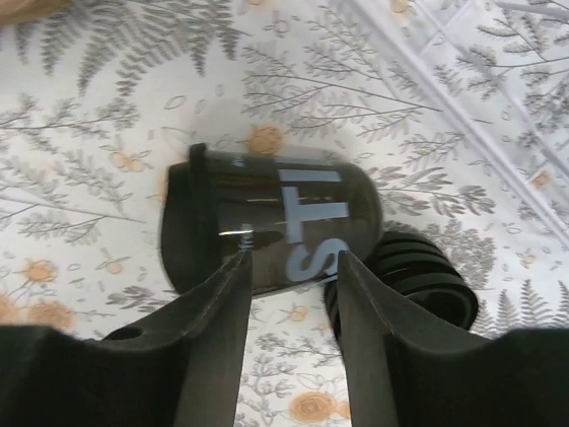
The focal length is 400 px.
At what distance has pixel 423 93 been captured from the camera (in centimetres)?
23.6

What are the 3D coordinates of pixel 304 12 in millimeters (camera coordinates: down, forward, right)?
(-108, 213, 11)

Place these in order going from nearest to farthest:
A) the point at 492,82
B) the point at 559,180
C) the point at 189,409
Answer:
the point at 189,409 < the point at 492,82 < the point at 559,180

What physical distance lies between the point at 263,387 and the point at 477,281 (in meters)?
0.19

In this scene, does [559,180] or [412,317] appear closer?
[412,317]

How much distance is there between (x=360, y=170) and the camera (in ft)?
0.71

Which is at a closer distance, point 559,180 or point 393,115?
point 393,115

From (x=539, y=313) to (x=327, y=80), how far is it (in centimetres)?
26.3

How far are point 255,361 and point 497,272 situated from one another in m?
0.20

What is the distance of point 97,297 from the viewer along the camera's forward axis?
0.923 feet

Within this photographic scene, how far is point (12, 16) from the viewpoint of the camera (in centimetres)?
15.2

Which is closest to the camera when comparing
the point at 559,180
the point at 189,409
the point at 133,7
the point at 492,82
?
the point at 189,409

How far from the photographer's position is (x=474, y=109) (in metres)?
0.24

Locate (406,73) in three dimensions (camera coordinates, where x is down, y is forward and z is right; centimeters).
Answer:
(-8.2, 23.0, 7.1)

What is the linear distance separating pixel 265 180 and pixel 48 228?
160 mm

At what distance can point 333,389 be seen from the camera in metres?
0.34

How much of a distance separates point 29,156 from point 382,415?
0.801 ft

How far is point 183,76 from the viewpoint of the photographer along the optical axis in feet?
0.73

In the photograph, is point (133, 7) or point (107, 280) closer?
point (133, 7)

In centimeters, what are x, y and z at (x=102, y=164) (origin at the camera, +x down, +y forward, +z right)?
(-2.9, 24.1, -10.9)

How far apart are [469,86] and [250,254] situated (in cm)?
17.7

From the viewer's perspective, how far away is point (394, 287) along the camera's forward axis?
21.7 centimetres

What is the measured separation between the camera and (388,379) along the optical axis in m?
0.07
